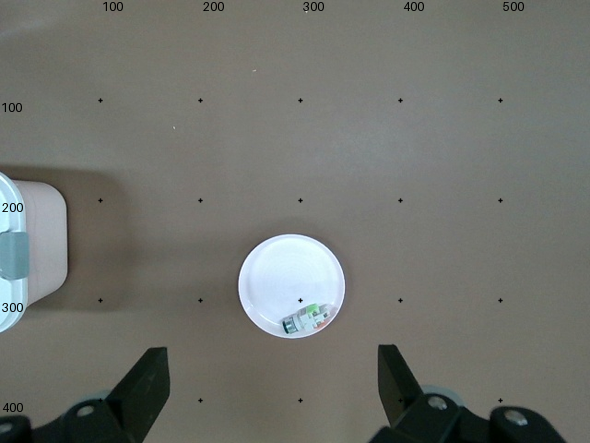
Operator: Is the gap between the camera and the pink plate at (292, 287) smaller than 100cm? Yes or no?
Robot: yes
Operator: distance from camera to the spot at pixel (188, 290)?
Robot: 63.6cm
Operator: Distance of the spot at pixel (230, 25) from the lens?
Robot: 58.8cm
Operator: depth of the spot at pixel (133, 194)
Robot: 62.0cm
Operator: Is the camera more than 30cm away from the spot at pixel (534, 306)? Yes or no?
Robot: yes
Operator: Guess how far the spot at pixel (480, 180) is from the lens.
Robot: 60.8cm
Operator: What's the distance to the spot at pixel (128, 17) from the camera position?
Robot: 59.0cm
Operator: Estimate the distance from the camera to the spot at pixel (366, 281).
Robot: 62.9cm
